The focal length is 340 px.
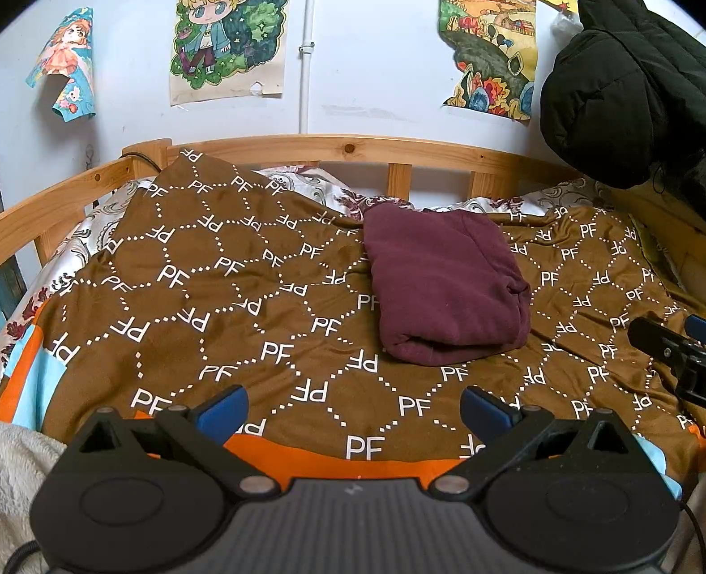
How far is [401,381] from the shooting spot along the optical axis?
1.106 ft

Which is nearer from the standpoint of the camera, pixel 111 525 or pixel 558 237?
pixel 111 525

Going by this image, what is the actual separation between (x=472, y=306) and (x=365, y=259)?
187mm

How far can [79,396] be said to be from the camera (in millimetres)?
181

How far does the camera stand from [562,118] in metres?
0.438

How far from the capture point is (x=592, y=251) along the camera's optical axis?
477 mm

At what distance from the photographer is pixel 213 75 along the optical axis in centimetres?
57.2

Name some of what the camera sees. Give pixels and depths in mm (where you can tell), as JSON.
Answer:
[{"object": "brown patterned blanket", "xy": [217, 284], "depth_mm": 379}, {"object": "folded maroon garment", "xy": [446, 284], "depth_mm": 381}, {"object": "wooden bed rail", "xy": [352, 149], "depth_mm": 635}, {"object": "white fleece", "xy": [16, 467]}]

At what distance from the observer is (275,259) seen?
0.468 m

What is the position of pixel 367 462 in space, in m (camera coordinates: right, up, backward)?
(0.012, -0.145, -0.249)

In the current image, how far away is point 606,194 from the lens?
549 millimetres

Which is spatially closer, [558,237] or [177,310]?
[177,310]

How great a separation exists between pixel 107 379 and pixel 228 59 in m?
0.671

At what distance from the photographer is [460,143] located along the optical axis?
27.58 inches

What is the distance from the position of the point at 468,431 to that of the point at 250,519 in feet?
0.905

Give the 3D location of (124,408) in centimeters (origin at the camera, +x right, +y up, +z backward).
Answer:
(-18.8, -9.6, -21.1)

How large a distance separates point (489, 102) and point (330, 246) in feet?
1.771

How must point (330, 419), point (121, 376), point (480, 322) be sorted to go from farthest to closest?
point (480, 322) > point (330, 419) > point (121, 376)
